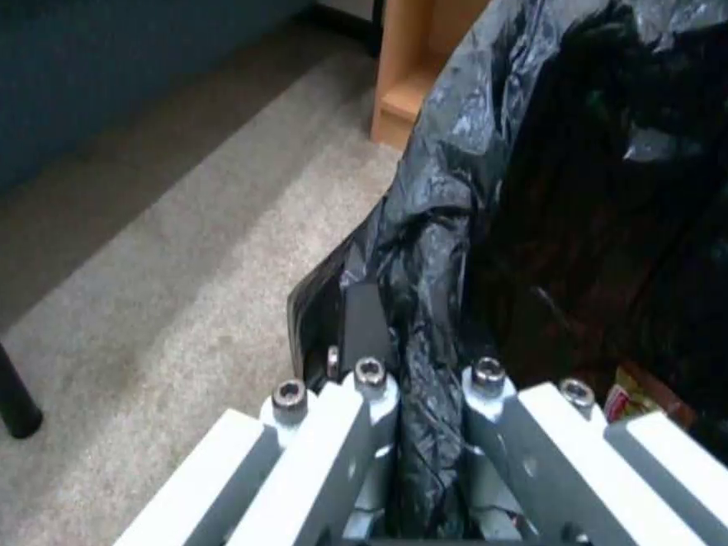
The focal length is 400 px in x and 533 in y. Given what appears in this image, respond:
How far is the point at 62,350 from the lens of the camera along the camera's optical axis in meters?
0.455

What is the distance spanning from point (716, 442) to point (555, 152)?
0.451ft

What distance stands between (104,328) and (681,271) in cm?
54.6

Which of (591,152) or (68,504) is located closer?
(591,152)

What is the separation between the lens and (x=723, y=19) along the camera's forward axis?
136 millimetres

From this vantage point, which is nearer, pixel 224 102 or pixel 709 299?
pixel 709 299

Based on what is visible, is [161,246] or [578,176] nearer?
[578,176]

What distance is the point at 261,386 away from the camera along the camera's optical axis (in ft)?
1.509

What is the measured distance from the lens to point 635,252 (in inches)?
7.37

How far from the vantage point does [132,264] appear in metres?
0.540

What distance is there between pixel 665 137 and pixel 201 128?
29.56 inches

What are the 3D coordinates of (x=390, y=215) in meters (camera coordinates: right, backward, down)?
(0.008, -0.118, -0.013)

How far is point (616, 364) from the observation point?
213 millimetres

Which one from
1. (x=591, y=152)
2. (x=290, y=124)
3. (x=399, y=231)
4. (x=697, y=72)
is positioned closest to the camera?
(x=399, y=231)

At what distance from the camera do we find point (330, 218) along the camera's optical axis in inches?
25.33

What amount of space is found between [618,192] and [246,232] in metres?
0.514

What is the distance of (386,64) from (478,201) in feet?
2.157

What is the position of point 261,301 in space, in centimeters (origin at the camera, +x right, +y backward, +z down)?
(-13.5, -53.0, 2.8)

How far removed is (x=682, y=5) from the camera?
133 mm

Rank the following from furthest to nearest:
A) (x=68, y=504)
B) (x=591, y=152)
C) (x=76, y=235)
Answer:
(x=76, y=235) → (x=68, y=504) → (x=591, y=152)

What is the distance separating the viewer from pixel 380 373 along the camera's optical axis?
92 millimetres

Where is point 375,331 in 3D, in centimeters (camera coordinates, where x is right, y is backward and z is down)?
(0.3, -10.5, 1.1)

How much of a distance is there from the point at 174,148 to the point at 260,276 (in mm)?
296
